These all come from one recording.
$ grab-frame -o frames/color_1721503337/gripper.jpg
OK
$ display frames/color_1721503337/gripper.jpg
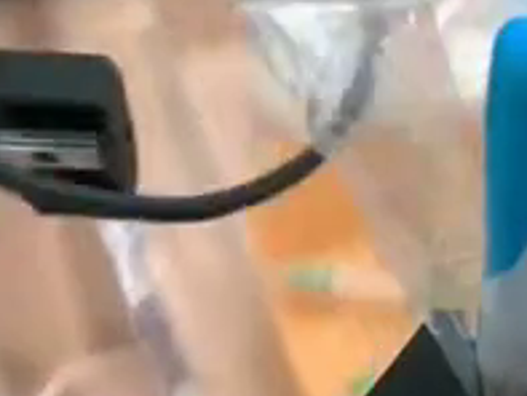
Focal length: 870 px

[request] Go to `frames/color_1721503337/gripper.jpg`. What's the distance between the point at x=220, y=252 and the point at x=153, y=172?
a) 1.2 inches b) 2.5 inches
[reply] b)
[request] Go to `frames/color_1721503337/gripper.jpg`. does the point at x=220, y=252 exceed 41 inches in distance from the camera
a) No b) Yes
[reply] a)
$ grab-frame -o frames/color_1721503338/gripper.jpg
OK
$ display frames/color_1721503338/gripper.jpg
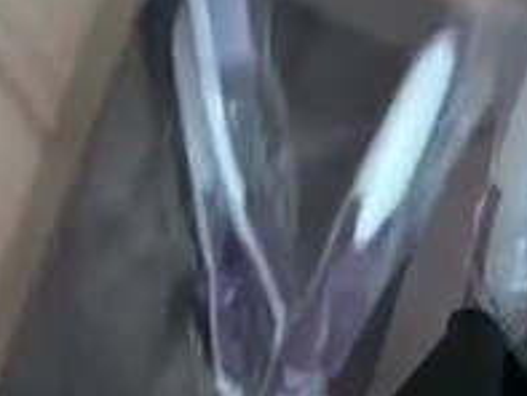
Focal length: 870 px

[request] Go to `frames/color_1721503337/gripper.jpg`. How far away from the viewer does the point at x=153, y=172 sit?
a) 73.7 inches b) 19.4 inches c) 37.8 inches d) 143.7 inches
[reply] b)
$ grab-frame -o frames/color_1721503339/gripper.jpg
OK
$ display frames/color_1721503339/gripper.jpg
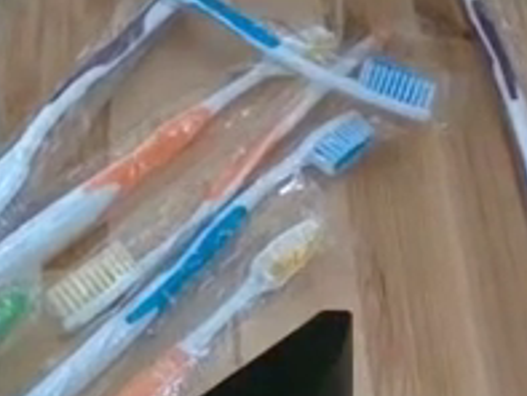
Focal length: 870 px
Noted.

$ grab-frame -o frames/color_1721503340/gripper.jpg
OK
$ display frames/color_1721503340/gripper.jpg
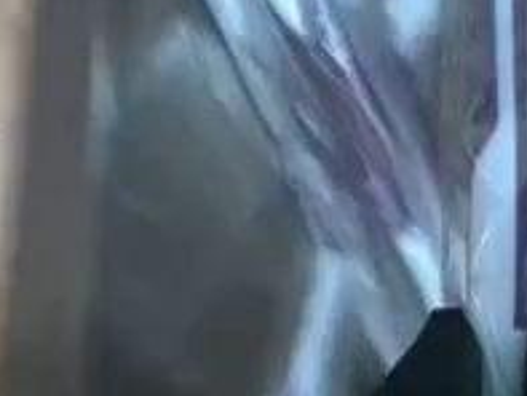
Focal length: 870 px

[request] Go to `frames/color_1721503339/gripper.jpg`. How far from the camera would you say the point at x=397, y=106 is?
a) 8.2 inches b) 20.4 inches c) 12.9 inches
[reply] c)
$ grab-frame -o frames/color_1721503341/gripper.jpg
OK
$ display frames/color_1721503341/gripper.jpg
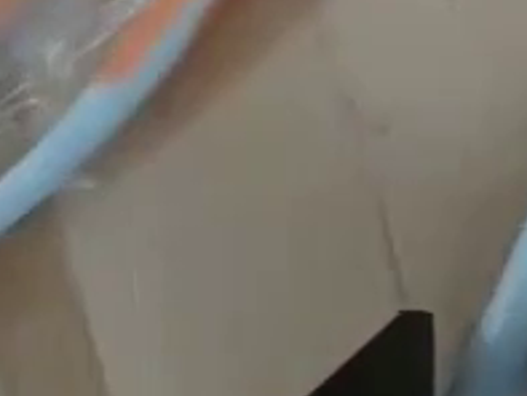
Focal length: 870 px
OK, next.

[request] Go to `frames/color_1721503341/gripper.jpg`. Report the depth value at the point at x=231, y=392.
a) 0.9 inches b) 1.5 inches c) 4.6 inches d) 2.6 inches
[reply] c)
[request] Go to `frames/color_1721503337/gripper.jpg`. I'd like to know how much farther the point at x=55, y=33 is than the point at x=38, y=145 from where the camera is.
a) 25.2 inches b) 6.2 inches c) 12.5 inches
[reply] c)
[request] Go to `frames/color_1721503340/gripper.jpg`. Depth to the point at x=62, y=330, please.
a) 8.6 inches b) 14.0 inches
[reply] a)
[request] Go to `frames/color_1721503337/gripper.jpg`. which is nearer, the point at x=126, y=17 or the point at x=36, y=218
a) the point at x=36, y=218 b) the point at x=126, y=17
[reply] a)
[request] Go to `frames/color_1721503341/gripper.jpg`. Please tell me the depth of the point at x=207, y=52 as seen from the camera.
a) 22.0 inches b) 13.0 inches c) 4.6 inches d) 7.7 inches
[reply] c)
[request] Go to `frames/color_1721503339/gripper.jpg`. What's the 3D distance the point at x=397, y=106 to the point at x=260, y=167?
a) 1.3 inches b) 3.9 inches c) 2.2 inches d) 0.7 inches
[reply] c)
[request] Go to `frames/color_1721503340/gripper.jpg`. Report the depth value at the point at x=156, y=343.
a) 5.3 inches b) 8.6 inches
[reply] b)
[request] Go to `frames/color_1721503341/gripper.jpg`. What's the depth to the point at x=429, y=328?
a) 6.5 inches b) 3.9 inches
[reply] b)
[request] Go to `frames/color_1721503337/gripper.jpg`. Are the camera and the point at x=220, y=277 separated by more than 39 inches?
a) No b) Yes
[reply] a)
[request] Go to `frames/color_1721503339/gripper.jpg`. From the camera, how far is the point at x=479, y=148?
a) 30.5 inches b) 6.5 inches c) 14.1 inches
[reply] c)
